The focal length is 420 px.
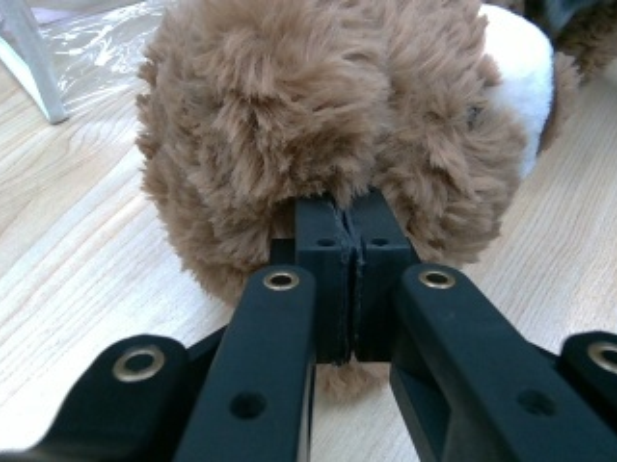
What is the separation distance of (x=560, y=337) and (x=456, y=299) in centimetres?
13.0

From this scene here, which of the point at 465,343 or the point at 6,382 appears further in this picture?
the point at 6,382

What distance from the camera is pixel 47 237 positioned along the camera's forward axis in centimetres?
20.0

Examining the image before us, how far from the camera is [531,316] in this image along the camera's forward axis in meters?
0.17

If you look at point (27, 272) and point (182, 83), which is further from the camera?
point (27, 272)

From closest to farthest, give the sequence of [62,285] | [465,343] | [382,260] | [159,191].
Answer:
1. [465,343]
2. [382,260]
3. [159,191]
4. [62,285]

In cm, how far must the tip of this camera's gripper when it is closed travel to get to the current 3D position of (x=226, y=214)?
2.7

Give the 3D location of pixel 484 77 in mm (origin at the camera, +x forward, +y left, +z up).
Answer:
(108, -46, 40)

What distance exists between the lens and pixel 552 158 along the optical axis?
0.23m

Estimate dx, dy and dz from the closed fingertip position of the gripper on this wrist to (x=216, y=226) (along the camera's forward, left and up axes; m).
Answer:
(0.009, 0.031, -0.003)

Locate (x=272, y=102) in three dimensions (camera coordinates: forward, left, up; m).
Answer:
(0.097, 0.008, 0.030)

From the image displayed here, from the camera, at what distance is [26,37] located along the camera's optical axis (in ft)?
0.71

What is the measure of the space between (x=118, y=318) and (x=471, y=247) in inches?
5.58

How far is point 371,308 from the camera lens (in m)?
0.09

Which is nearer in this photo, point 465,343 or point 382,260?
point 465,343

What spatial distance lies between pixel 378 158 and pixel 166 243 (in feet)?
0.41

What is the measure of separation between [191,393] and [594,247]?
203mm

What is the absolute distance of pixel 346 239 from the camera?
90 millimetres

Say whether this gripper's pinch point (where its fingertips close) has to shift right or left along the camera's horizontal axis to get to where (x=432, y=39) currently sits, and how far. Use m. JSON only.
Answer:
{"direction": "right", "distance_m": 0.026}

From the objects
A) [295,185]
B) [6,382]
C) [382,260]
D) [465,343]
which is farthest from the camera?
[6,382]

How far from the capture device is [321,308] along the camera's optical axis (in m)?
0.09

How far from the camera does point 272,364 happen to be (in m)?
0.06

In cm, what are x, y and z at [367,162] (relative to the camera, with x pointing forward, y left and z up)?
(10.2, -1.4, 1.7)

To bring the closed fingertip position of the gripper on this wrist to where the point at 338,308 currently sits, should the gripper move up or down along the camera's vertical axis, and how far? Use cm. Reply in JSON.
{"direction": "down", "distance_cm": 2.1}

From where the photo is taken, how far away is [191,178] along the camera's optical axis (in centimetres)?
11.1

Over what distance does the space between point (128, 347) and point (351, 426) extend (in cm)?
11.1

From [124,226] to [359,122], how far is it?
0.15 metres
